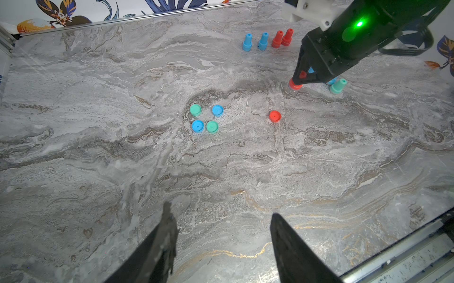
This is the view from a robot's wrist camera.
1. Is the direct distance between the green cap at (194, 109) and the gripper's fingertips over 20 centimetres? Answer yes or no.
yes
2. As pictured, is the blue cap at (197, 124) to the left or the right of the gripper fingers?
left
